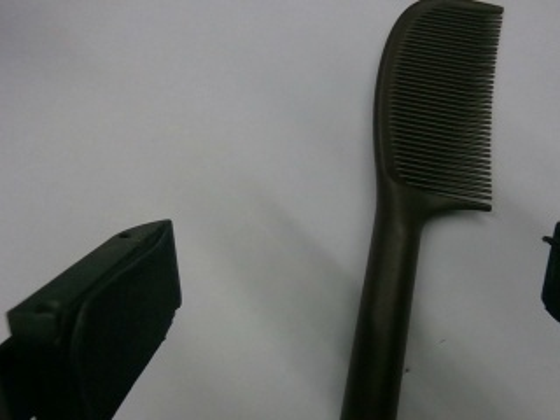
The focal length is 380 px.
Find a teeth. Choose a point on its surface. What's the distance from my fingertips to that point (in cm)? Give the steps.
Where the fingertips would meet: pixel (358, 231), depth ~ 11.2 cm
Teeth: pixel (441, 76), depth ~ 16.6 cm
Ahead = object depth - fingertip depth = 16.6 - 11.2 = 5.4 cm
Right of the fingertips ~ 4.1 cm
Down from the fingertips ~ -6.5 cm
Total distance = sqrt(ahead**2 + right**2 + down**2) = sqrt(5.4**2 + 4.1**2 + (-6.5)**2) = 9.4 cm
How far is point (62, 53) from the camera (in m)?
0.198
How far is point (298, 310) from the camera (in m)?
0.152
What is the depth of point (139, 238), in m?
0.075
